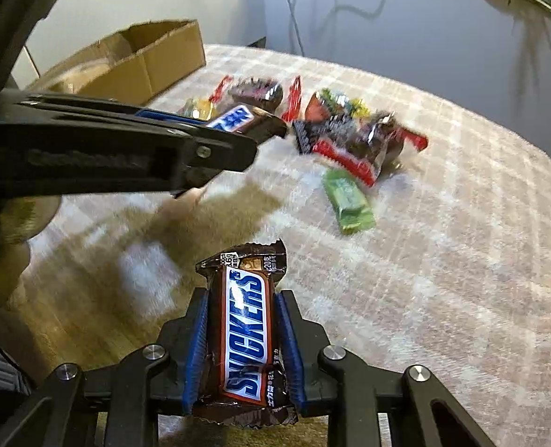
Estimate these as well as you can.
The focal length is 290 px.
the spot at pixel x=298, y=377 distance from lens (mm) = 72
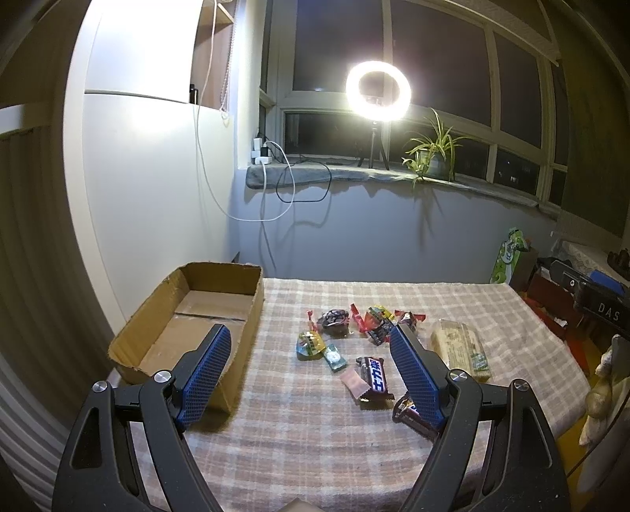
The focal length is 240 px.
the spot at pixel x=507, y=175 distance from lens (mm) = 1265
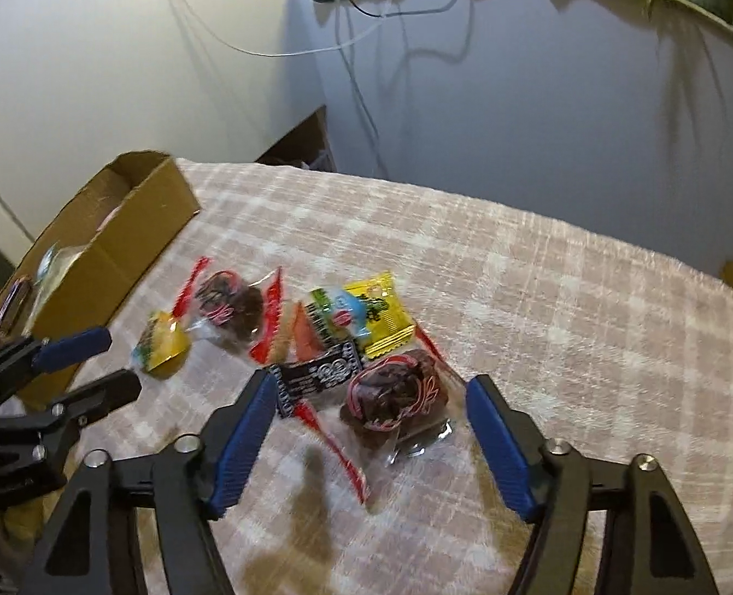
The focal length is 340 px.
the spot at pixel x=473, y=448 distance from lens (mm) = 141
